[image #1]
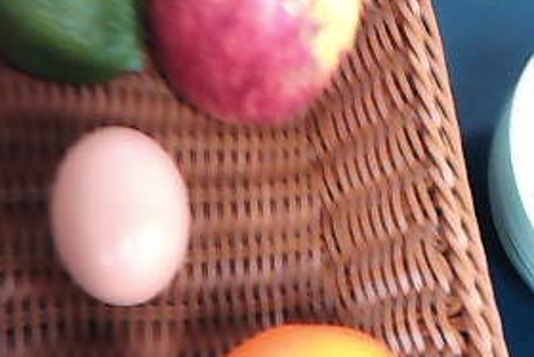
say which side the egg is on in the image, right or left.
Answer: Left.
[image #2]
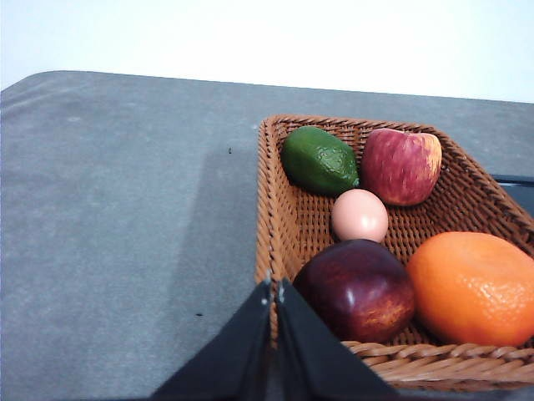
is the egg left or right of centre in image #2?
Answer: Right.
